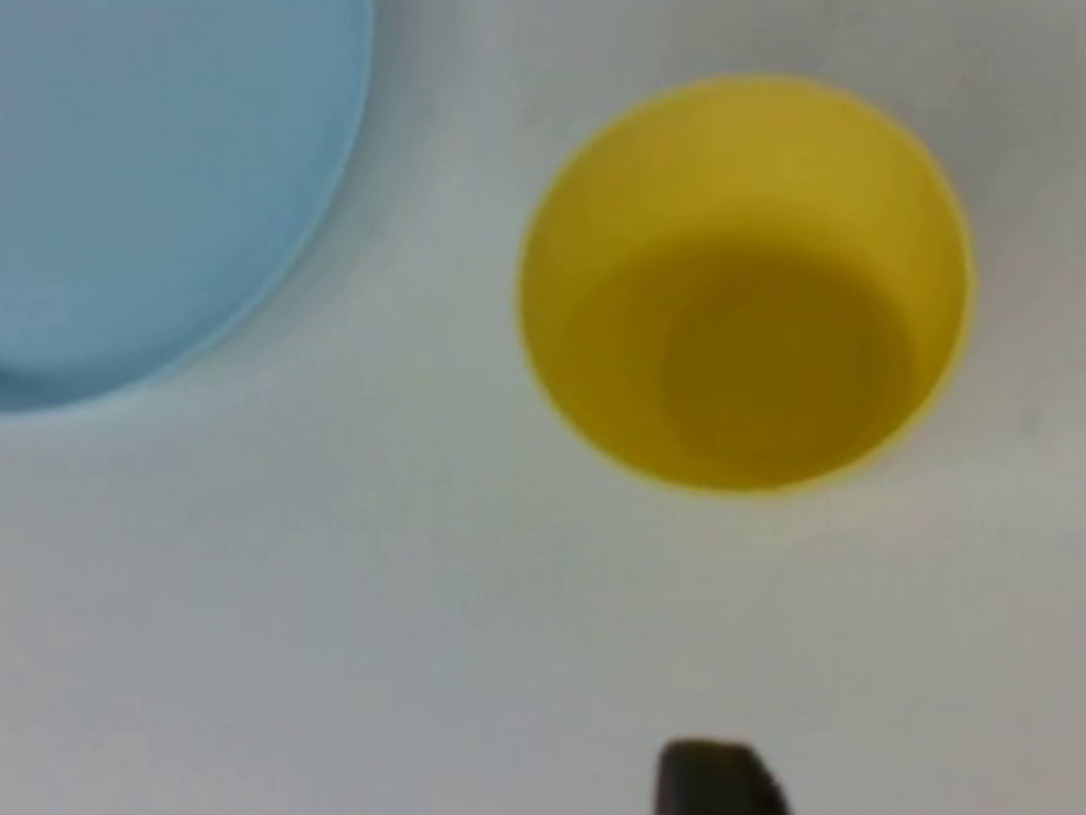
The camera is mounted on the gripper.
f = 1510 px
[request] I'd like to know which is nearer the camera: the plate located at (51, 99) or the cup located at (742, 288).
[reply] The cup is nearer the lens.
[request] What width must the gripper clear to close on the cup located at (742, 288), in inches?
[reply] Approximately 3.5 inches.
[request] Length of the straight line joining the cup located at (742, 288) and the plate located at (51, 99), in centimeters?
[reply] About 19.7 centimeters apart.
